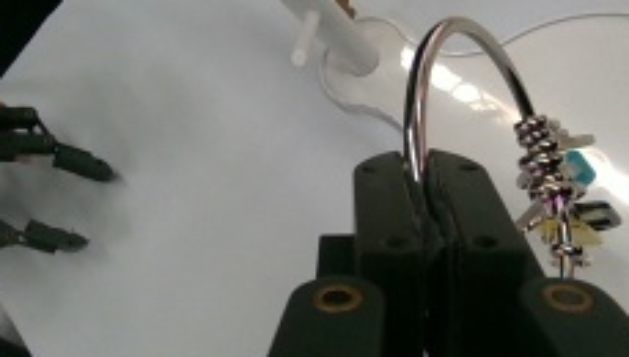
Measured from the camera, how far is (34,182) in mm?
493

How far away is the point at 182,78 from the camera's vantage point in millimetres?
444

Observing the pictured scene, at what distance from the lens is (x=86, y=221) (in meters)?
0.455

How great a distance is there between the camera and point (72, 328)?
0.435 metres

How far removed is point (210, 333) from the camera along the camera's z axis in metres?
0.378

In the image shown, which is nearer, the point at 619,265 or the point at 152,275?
the point at 619,265

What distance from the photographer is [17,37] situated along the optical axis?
1.275 metres

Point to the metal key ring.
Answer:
[457,72]

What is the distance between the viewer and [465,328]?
78 mm

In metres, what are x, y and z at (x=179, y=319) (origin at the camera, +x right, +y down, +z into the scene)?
(-0.085, 0.090, 0.392)

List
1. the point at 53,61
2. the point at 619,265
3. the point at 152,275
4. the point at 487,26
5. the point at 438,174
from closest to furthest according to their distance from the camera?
the point at 438,174 < the point at 619,265 < the point at 487,26 < the point at 152,275 < the point at 53,61

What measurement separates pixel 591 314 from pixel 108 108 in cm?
45.4

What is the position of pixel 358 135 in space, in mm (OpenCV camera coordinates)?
(27, -26, 361)

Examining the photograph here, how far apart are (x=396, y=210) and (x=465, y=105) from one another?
0.806 ft

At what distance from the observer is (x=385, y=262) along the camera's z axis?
0.254 feet

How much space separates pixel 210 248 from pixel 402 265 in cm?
32.8

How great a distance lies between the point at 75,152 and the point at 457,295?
0.397 metres

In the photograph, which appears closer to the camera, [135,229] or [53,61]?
[135,229]
